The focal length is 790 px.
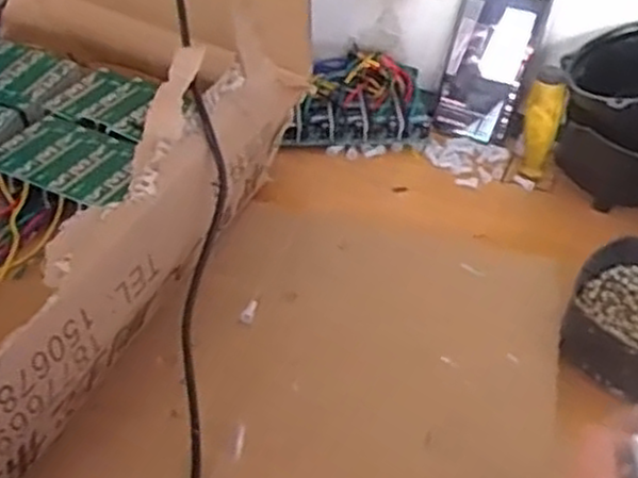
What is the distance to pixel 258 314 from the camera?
1.935 ft

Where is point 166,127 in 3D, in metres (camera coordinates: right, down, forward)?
(-0.102, -0.075, 0.525)

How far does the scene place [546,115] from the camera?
707 mm

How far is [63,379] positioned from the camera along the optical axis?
451 mm

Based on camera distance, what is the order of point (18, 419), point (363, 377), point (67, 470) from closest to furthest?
point (18, 419) < point (67, 470) < point (363, 377)

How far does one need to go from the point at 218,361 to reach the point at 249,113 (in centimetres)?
18.4

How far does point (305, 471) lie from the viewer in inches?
19.62

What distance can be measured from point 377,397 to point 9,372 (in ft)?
0.81

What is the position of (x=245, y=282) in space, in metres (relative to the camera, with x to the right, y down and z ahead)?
(-0.058, 0.034, 0.614)

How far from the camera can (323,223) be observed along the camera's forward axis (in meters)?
0.68

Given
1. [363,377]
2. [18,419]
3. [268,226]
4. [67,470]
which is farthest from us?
[268,226]

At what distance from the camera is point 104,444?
498mm

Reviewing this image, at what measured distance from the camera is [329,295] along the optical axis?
0.61 meters

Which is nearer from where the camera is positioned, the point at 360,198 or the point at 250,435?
the point at 250,435

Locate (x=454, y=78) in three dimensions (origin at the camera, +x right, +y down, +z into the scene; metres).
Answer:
(0.133, -0.159, 0.788)

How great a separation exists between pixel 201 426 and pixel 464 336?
20.4 cm

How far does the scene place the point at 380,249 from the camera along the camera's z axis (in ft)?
2.15

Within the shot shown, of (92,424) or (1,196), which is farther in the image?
(1,196)

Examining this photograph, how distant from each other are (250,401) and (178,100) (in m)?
0.21

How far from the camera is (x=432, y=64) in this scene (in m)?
0.84

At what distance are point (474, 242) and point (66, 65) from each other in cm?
39.2

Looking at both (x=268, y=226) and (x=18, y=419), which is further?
(x=268, y=226)

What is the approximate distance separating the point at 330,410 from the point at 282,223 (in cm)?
19.3
